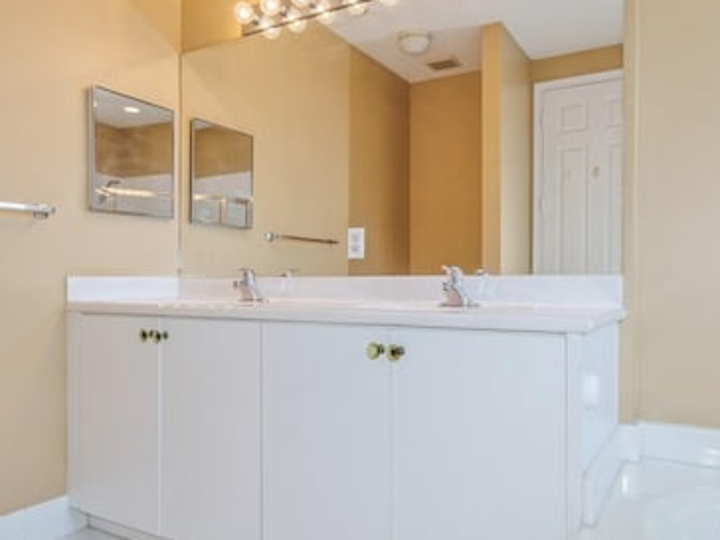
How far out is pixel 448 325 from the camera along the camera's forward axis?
1312 millimetres

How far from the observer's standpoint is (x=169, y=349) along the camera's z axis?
1.83 m

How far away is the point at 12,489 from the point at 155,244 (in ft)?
3.18

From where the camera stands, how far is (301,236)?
2177mm

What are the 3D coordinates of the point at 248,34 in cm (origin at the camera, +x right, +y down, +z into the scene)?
(-45, -95, 229)

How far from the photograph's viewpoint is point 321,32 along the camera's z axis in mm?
2113

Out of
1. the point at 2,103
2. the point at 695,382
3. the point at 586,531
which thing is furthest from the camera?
the point at 2,103

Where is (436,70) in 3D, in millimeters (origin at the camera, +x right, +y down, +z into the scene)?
(255, -663, 1856)

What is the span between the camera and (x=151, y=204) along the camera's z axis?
2327 mm

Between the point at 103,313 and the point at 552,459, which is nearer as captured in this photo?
the point at 552,459

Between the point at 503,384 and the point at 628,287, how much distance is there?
572 mm

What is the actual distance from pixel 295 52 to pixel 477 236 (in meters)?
1.05

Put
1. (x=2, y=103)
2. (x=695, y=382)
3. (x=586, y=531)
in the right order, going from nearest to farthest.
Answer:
(x=586, y=531), (x=695, y=382), (x=2, y=103)

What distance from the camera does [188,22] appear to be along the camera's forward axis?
2.44 metres

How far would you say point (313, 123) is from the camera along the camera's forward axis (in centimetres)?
216

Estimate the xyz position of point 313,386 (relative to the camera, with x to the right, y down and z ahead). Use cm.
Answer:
(-12, 30, 153)

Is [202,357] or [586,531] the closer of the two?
[586,531]

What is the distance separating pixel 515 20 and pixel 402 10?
41 centimetres

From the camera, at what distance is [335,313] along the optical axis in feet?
4.87

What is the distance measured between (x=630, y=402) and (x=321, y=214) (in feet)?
3.93

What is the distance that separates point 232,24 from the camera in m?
2.34

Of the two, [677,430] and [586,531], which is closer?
[586,531]

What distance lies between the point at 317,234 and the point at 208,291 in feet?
1.89
